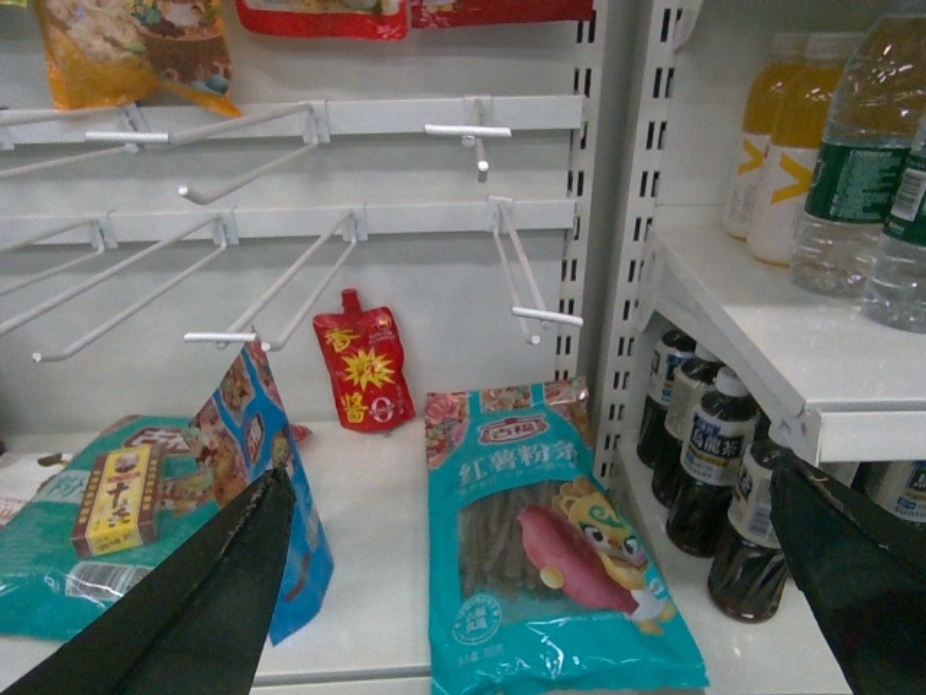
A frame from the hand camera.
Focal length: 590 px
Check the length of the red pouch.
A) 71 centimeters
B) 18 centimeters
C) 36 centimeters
B)
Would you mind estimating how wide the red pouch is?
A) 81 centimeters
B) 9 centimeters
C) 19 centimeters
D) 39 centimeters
B)
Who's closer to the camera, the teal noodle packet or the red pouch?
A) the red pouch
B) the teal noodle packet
B)
